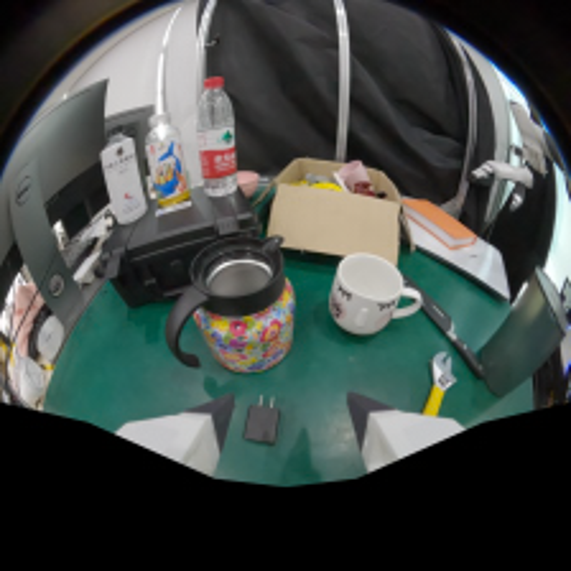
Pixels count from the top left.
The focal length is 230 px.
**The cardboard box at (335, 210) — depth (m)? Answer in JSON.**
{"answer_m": 0.369}

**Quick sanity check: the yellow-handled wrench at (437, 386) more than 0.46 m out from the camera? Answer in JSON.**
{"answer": false}

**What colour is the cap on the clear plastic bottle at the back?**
Red

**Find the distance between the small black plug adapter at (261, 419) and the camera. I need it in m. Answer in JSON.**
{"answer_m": 0.202}

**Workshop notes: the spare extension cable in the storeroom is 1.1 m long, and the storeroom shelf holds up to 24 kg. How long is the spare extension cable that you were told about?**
The spare extension cable is 1.1 m long.

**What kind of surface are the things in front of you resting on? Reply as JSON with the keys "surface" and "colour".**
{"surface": "table", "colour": "green"}

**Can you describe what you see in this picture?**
A cluttered tabletop holds a floral-patterned jug, a mug, a plug adapter, an adjustable wrench, an open cardboard box and several bottles, with two gripper jaws reaching in from the bottom.

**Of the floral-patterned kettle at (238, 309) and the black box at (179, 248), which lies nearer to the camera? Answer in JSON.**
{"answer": "floral-patterned kettle"}

